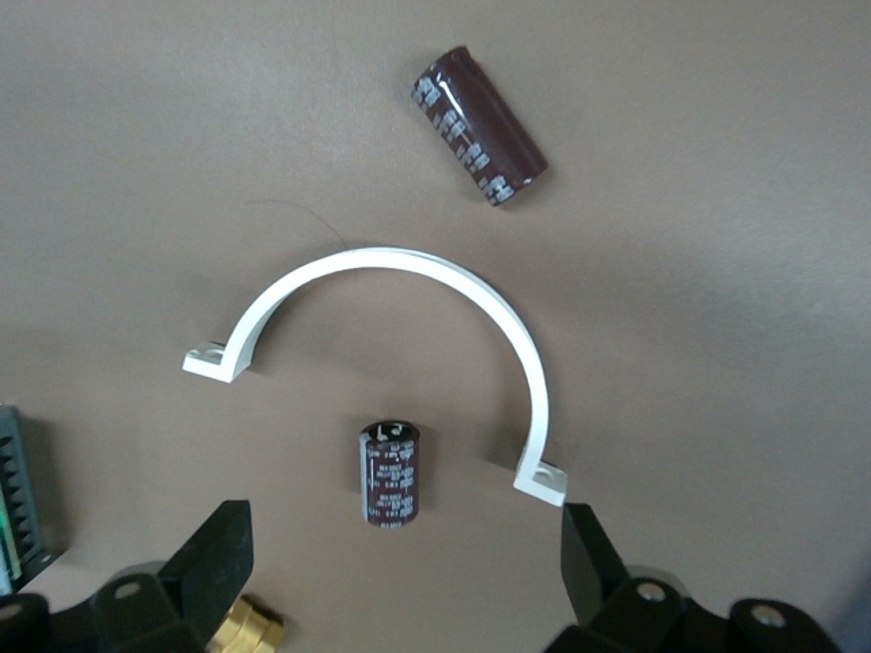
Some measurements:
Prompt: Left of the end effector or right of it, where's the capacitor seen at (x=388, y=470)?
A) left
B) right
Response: A)

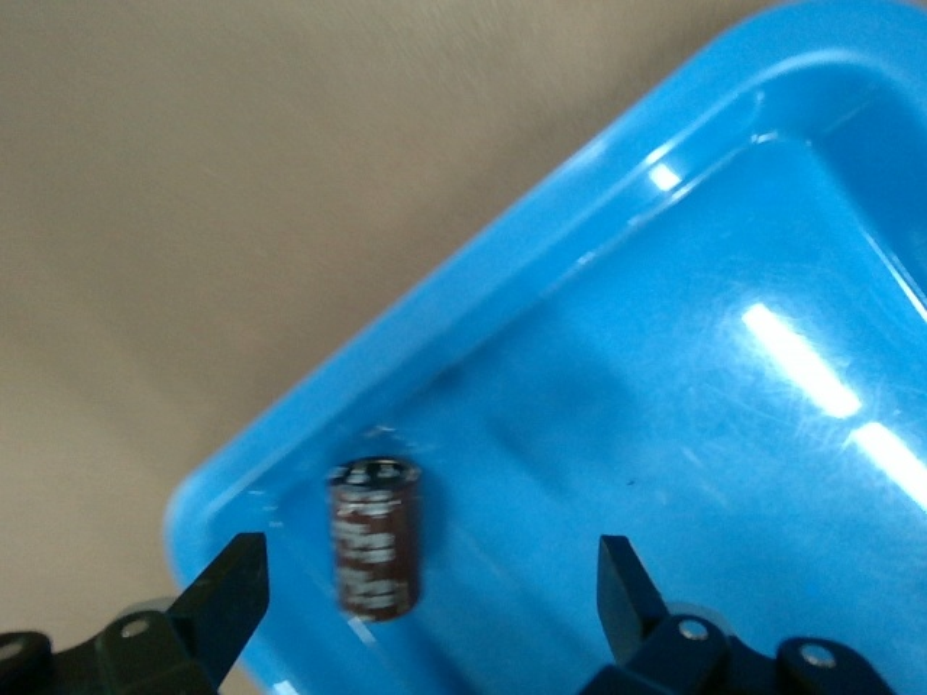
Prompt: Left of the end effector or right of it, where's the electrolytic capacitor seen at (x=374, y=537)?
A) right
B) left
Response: B)

